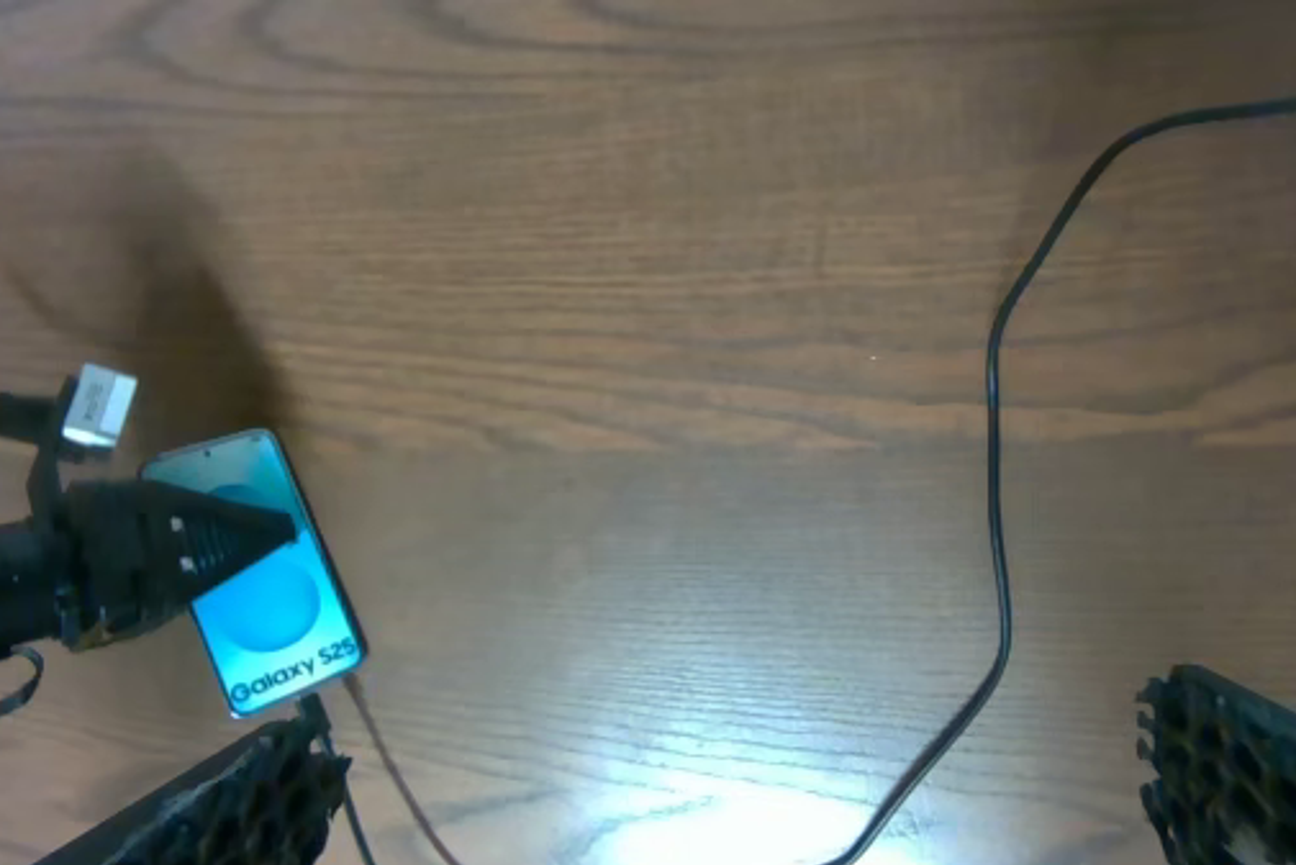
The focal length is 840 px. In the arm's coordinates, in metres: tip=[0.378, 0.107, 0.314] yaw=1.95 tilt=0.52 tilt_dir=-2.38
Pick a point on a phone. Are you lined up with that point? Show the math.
Phone: pixel (281, 630)
Spot straight below the gripper: (843, 562)
Error right in the picture: about -0.296 m
Error up in the picture: about -0.040 m
Picture right, in the arm's axes = (cos(yaw), sin(yaw)) = (cos(1.95), sin(1.95)) = (-0.370, 0.929)
Picture up, in the arm's axes = (-sin(yaw), cos(yaw)) = (-0.929, -0.370)
Move = error right * picture right + error up * picture up = -0.296 * (-0.370, 0.929) + (-0.040) * (-0.929, -0.370) = (0.147, -0.260) m
New position = tip + move = (0.378, 0.107) + (0.147, -0.260) = (0.525, -0.153) m
Length of the move = sqrt(0.147^2 + (-0.260)^2) = 0.299 m
Lined up (within 0.02 m)? 0.299 >= 0.02, so no
